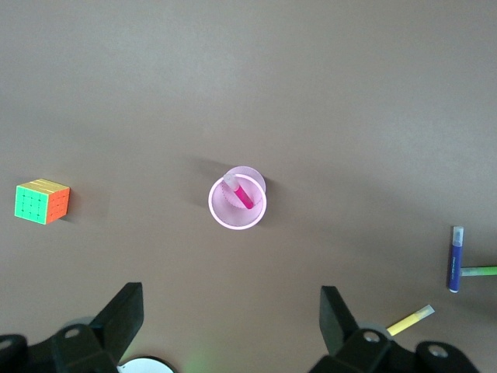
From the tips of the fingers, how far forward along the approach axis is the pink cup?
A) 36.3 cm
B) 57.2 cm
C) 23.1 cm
A
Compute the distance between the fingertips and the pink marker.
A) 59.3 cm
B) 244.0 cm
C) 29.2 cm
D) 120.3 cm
C
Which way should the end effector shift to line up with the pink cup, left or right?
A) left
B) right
A
